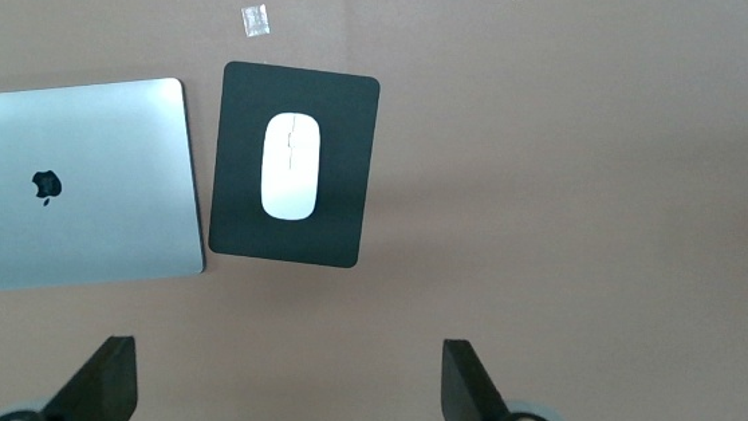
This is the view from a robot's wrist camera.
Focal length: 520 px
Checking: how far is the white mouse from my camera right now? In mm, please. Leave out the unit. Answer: 550
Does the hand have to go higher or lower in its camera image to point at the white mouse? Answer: up
